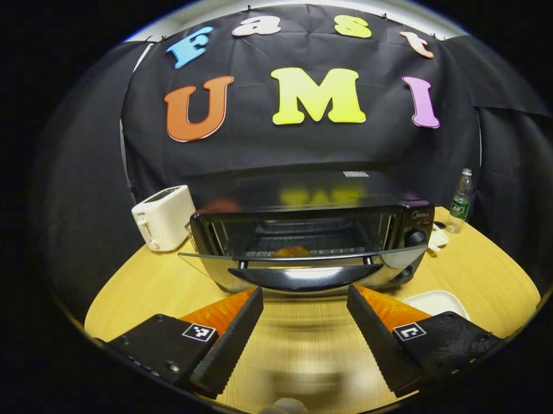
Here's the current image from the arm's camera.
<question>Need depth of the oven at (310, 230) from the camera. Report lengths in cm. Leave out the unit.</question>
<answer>39.2</answer>
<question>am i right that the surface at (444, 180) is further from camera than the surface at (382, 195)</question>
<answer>yes</answer>
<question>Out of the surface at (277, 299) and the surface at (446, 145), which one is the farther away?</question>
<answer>surface at (446, 145)</answer>
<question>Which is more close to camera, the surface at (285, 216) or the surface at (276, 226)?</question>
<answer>surface at (285, 216)</answer>
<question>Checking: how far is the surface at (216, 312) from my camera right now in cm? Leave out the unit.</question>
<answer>9.7</answer>
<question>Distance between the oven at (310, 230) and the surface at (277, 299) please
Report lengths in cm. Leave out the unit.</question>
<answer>18.4</answer>
